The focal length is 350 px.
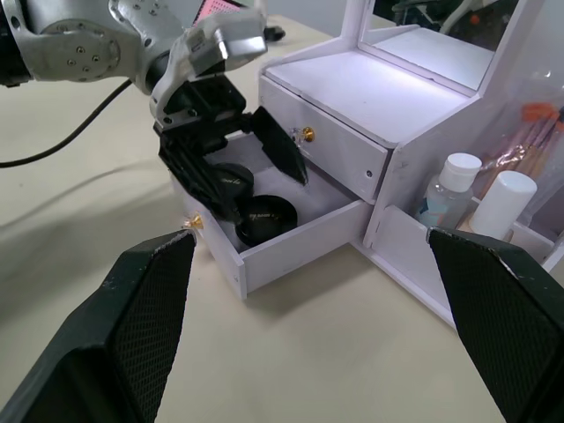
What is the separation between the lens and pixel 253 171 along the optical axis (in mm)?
376

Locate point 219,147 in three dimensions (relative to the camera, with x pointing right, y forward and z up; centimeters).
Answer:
(-5.3, 29.5, 5.0)

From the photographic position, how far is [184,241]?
9.3 cm

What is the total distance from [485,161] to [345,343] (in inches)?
7.79

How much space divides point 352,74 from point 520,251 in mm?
294

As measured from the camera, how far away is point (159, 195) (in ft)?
1.192

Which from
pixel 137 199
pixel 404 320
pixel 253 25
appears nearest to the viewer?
pixel 253 25

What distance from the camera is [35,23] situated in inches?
9.03

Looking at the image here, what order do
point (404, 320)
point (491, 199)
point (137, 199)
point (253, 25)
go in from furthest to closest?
point (137, 199)
point (404, 320)
point (491, 199)
point (253, 25)

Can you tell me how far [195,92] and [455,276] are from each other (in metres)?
0.213

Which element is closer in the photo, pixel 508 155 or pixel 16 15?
pixel 16 15

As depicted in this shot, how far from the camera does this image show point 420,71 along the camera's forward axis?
34.4 centimetres

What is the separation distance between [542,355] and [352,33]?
15.15 inches

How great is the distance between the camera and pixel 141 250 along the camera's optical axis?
7.8 centimetres

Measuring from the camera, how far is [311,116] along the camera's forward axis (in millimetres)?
294

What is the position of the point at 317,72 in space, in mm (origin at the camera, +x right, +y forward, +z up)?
(34, 330, 127)

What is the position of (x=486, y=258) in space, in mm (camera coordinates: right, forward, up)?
(45, 76, -11)

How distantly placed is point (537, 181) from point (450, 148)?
6.9 centimetres

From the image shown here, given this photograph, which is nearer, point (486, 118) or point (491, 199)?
point (491, 199)

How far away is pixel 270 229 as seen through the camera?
0.964 ft

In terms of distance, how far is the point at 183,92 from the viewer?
247 millimetres

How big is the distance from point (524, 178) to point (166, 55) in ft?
0.868

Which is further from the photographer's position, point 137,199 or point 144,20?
point 137,199
